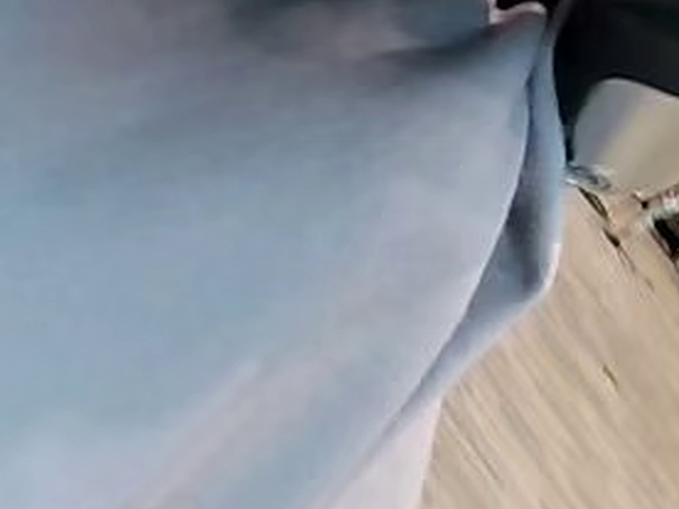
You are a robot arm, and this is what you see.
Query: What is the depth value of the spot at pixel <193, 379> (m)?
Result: 0.084
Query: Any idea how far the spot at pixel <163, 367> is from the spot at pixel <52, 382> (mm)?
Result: 11
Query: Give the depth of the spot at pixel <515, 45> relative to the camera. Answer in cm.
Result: 9.4
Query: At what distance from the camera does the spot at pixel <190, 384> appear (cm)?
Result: 8.3
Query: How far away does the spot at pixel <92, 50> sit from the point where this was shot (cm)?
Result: 8.3
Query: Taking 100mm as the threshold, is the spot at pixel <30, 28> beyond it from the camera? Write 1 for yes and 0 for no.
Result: 0
